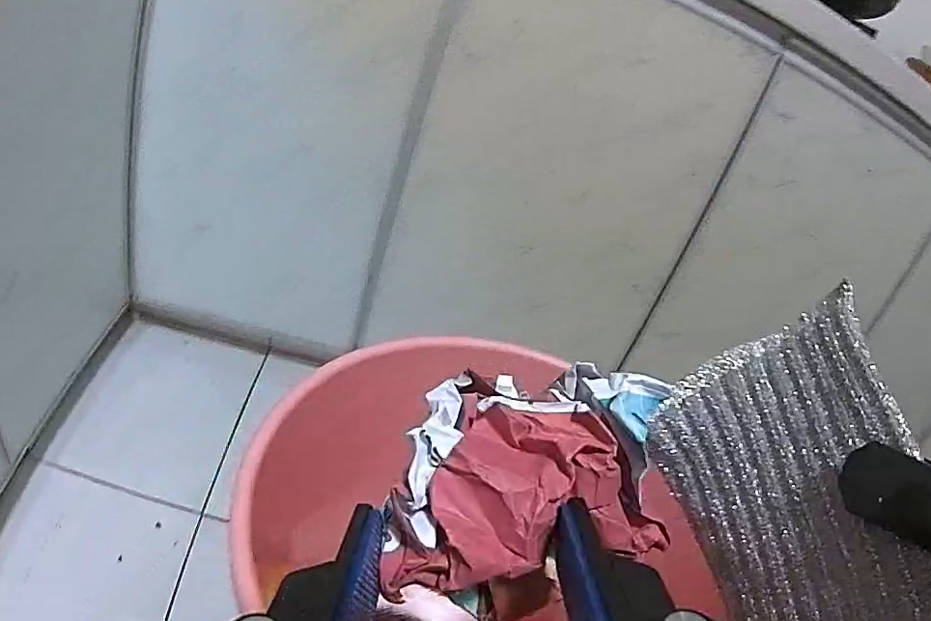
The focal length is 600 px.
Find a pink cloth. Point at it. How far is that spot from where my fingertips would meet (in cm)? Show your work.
Where the fingertips would meet: pixel (472, 525), depth ~ 13.1 cm
Pink cloth: pixel (517, 465), depth ~ 12.1 cm
Ahead = object depth - fingertip depth = 12.1 - 13.1 = -1.0 cm
Right of the fingertips ~ 0.9 cm
Down from the fingertips ~ -1.5 cm
Distance = sqrt(ahead**2 + right**2 + down**2) = sqrt((-1.0)**2 + 0.9**2 + (-1.5)**2) = 2.0 cm
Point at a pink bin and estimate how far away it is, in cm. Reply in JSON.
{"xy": [329, 448], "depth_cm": 26.6}
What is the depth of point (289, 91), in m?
0.64
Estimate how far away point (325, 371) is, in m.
0.24
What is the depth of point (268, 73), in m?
0.62
